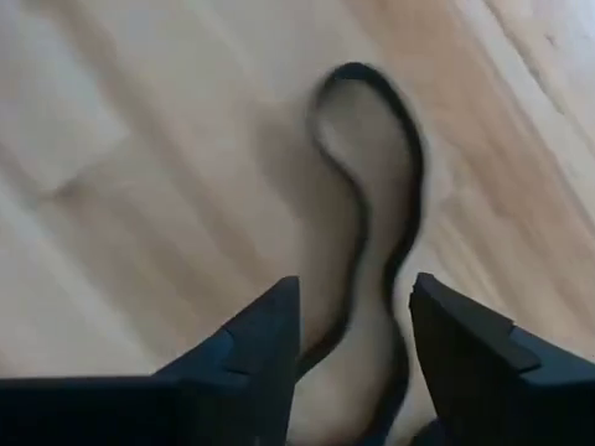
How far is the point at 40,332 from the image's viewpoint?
14.8cm

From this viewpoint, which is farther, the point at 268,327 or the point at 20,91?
the point at 20,91

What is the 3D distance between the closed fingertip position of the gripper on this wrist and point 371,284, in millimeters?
43

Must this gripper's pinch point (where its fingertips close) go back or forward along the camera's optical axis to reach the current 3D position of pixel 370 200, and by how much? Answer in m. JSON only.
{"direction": "forward", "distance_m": 0.039}

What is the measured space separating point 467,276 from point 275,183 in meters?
0.081

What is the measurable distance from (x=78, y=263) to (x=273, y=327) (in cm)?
10.3

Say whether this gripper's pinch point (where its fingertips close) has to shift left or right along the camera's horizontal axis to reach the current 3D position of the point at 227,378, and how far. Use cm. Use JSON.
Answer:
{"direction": "left", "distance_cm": 2.7}

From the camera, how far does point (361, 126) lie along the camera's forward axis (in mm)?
145

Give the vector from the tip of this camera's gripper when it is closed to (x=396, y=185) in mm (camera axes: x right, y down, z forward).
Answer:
(19, -33, 39)

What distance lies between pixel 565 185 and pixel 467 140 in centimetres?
4.3

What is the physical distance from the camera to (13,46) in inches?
5.54

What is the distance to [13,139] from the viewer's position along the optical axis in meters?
0.143

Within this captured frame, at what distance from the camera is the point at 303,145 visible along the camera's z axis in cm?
14.6

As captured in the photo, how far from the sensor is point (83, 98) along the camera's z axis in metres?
0.143

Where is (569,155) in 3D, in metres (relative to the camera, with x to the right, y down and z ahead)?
(0.105, -0.026, 0.148)

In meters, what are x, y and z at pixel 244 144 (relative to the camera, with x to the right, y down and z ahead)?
(-0.018, -0.028, 0.145)

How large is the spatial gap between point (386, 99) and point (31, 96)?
0.123 meters

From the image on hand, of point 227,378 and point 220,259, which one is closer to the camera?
point 227,378

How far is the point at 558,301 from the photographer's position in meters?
0.152

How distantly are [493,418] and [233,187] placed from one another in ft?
0.358

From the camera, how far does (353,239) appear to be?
148mm

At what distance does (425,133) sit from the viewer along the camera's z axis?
0.146 m

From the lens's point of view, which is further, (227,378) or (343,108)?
(343,108)

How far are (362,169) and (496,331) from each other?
0.284 feet

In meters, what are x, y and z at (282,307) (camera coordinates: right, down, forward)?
(-0.003, 0.017, 0.082)
